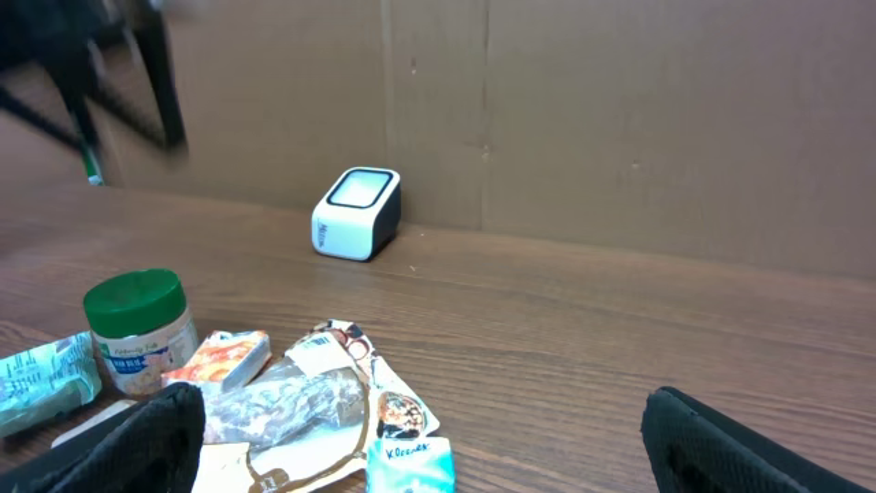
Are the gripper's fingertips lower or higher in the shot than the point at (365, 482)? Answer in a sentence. In the shot, the gripper's fingertips appear higher than the point at (365, 482).
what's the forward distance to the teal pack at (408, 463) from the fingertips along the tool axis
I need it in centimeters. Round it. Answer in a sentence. Along the gripper's pointing direction, the teal pack at (408, 463) lies ahead of the fingertips by 12 cm.
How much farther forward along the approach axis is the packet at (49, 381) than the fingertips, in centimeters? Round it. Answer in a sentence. Depth-wise, along the approach, the packet at (49, 381) lies in front of the fingers by 18 cm.
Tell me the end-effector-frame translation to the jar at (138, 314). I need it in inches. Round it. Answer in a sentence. In the gripper's frame, the offset from the fingertips to the jar at (138, 314) is 9 in to the left, 4 in down and 8 in forward.
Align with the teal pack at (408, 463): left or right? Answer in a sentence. The side of the gripper that the teal pack at (408, 463) is on is the left.
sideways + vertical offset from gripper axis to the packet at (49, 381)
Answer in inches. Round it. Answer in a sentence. The in-plane displacement from the gripper axis to the packet at (49, 381) amounts to 11 in to the left and 6 in down.
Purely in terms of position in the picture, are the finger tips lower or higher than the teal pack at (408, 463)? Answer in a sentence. In the picture, the finger tips appear higher than the teal pack at (408, 463).
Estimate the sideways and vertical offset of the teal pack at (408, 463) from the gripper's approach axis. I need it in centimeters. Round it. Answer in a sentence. To center the teal pack at (408, 463) on the tool axis, the gripper moves 2 cm to the left and 16 cm down.
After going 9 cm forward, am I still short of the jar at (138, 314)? Yes.
